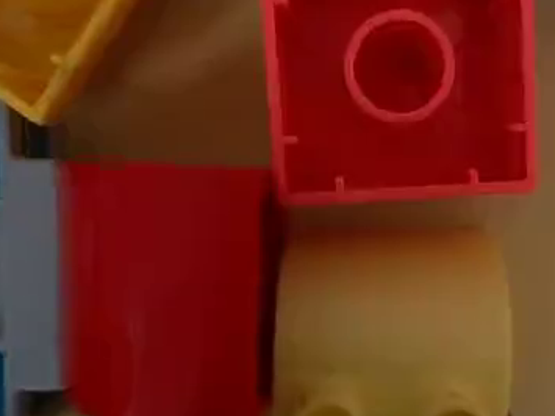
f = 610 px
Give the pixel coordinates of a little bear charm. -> This photo doesn't show any little bear charm.
What's the range from the camera to the surface at (x=494, y=2)? Roughly is fine. Reply in plain English. -> Around 3 in.
Say the depth of the cream block located at (x=390, y=358). Roughly is fine. Reply in plain English. -> The cream block located at (x=390, y=358) sits about 3 in away.
